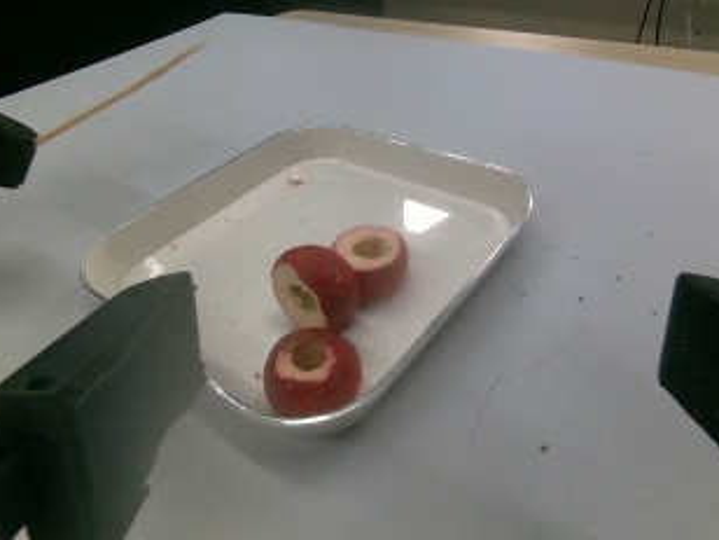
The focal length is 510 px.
Weighing the red apple slice at (311, 375) against the tray at (330, 178) for camera distance, the nearer is the red apple slice.
The estimated width of the red apple slice at (311, 375) is 2.8 cm.
